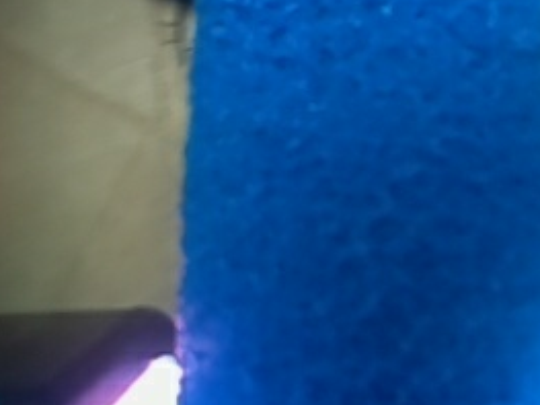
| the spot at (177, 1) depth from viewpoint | 168 mm |
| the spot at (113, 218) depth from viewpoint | 175 mm |
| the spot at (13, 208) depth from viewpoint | 179 mm |
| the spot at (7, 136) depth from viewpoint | 178 mm |
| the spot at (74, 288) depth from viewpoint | 179 mm |
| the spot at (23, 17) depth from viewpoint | 174 mm |
